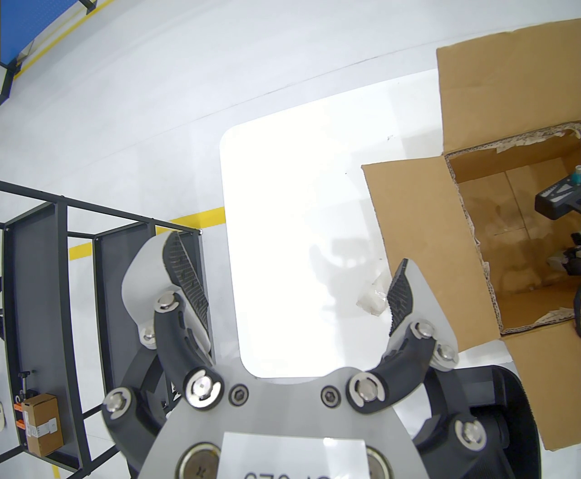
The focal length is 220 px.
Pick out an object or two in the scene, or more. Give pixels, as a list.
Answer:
- small carton (41, 423)
- dark rack (27, 271)

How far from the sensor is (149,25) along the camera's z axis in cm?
157.5

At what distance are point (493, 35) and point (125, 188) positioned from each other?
1.793 metres

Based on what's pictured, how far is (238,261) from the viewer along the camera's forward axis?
0.498 metres

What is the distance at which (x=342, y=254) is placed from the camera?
1.453 ft

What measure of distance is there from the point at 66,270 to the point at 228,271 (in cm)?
67.2

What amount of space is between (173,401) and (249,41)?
6.561 feet

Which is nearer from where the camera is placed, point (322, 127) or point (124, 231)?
point (322, 127)

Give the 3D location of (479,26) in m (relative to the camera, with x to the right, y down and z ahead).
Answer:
(1.044, -1.152, 0.983)

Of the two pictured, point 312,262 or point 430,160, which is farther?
point 312,262

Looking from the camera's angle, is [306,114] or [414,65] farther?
[414,65]

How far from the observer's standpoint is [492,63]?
21.6 centimetres

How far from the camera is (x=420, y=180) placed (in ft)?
0.836

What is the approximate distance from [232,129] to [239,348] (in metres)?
0.524

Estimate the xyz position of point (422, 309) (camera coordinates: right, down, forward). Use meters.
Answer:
(0.062, 0.029, 0.094)

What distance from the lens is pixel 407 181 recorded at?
0.252m

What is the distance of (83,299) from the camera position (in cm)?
142.6

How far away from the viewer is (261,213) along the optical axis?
0.497 metres
